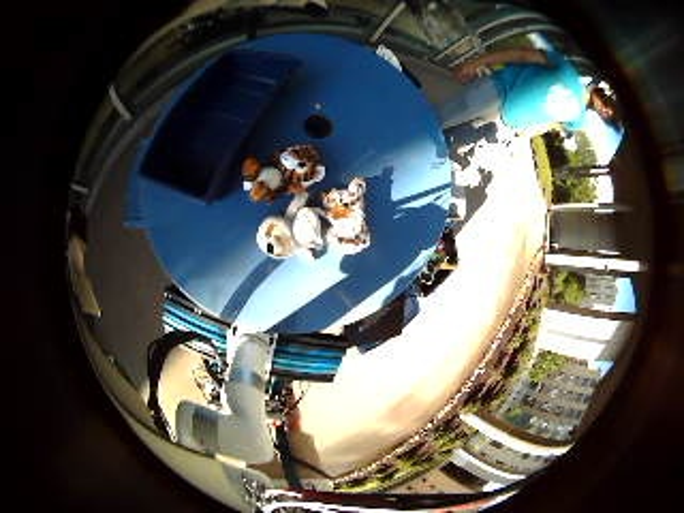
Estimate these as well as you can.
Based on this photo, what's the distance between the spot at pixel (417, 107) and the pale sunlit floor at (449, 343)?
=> 258.1 cm.
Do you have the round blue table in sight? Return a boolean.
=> True
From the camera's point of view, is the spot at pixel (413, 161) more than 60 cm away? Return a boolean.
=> False
